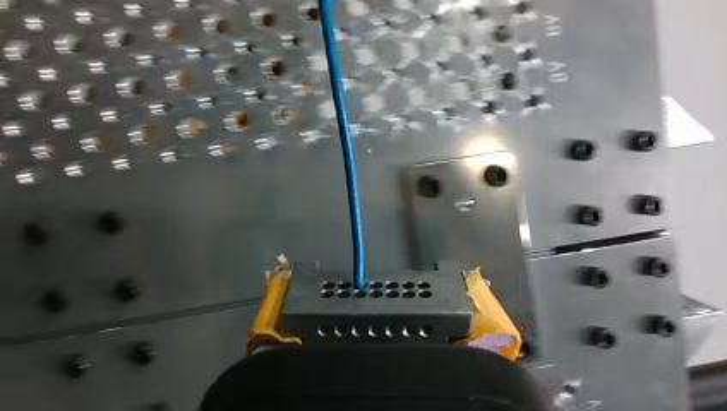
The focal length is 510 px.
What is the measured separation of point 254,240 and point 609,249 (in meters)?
0.165

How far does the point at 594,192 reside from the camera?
24.0 centimetres

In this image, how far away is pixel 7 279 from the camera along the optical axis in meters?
0.223

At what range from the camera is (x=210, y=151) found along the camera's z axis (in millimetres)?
222

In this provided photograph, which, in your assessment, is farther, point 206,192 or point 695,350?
point 695,350

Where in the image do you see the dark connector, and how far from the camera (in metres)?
(378, 302), 0.114 metres

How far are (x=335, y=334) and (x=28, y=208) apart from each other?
0.176 m

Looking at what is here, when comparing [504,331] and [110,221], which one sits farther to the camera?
[110,221]

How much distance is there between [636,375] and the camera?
0.837ft

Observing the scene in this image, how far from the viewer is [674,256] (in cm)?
24.6

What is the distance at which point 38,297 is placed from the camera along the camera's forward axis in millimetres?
225

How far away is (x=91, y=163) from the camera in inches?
8.62

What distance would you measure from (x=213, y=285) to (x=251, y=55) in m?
0.101

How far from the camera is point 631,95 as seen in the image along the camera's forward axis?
23.6 cm

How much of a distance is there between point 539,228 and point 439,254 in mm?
49

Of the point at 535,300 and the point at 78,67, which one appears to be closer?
the point at 78,67

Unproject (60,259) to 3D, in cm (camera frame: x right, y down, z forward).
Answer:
(-13.2, 1.7, 22.4)

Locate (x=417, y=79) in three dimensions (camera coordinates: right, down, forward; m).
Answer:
(0.023, -0.061, 0.226)
